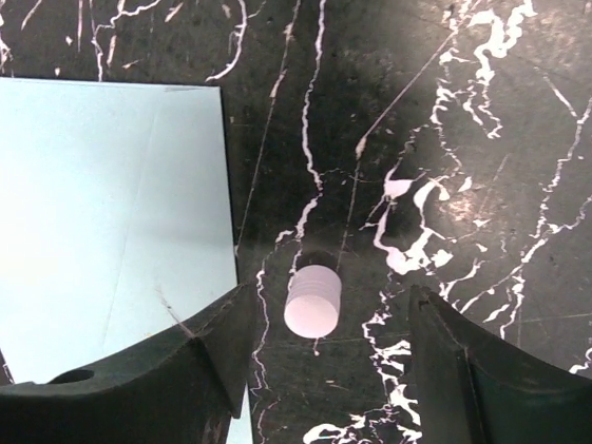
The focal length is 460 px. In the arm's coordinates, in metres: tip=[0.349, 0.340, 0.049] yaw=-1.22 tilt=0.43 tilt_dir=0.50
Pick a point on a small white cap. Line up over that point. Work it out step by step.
Small white cap: at (314, 290)
Spot straight below the gripper: (337, 252)
Gap right in the image ≈ -0.007 m
Gap up in the image ≈ -0.007 m
Image right, in the arm's axes = (cos(yaw), sin(yaw)) = (cos(-1.22), sin(-1.22)) = (0.344, -0.939)
Image up, in the arm's axes = (-sin(yaw), cos(yaw)) = (0.939, 0.344)
Move = gap right * image right + gap up * image up = -0.007 * (0.344, -0.939) + (-0.007) * (0.939, 0.344) = (-0.009, 0.004) m
Goal = tip + move = (0.349, 0.340) + (-0.009, 0.004) = (0.340, 0.344) m
Distance to move = sqrt((-0.009)^2 + 0.004^2) = 0.010 m
Lined up before the move (within 0.02 m)? 0.010 < 0.02, so yes
